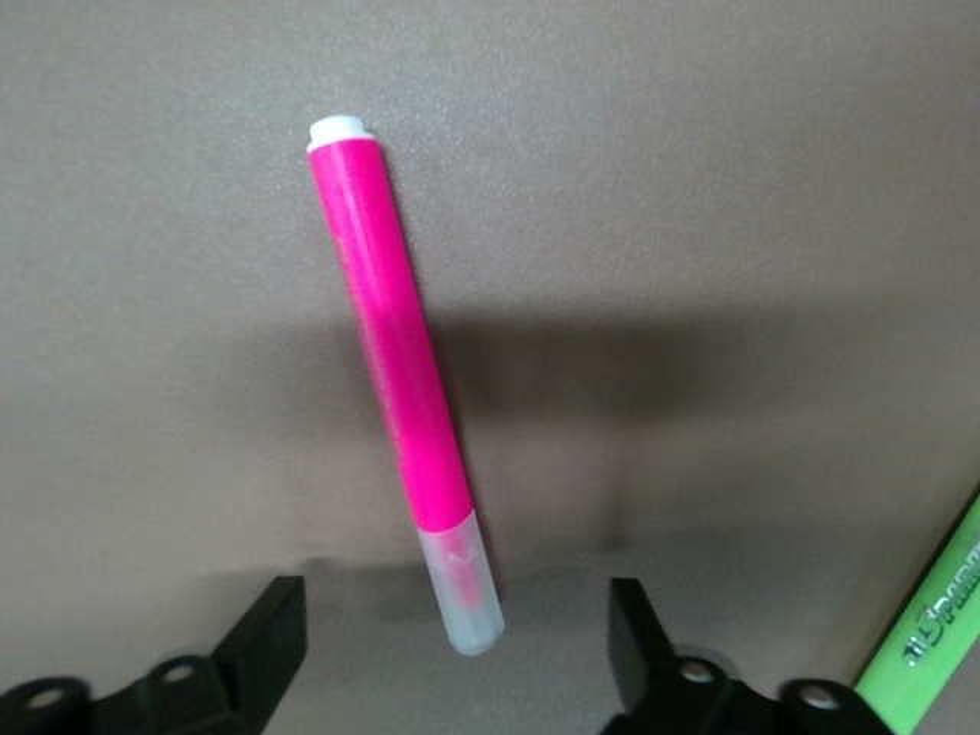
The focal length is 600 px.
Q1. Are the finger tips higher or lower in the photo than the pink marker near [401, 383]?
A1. Lower.

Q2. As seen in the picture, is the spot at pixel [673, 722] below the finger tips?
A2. Yes.

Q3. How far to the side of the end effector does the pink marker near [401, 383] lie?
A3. Left by 1.1 centimetres.

